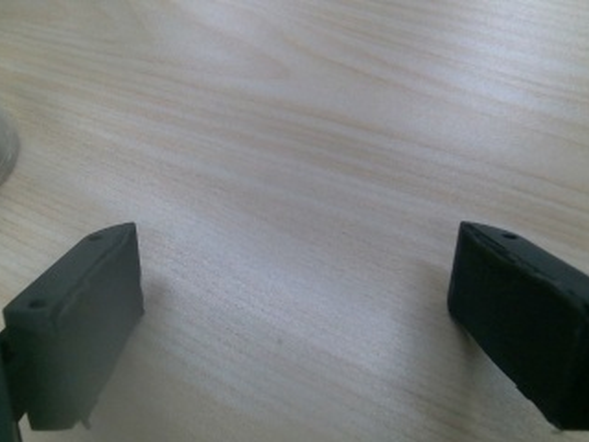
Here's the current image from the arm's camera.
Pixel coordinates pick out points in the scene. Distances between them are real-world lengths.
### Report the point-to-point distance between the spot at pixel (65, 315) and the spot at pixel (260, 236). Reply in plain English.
7.3 cm or so.

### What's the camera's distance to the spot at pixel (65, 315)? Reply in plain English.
I'd estimate 6.1 cm.

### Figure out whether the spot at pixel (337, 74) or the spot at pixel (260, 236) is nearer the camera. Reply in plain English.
I'd say the spot at pixel (260, 236).

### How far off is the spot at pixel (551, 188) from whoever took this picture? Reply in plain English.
Depth: 14.2 cm.

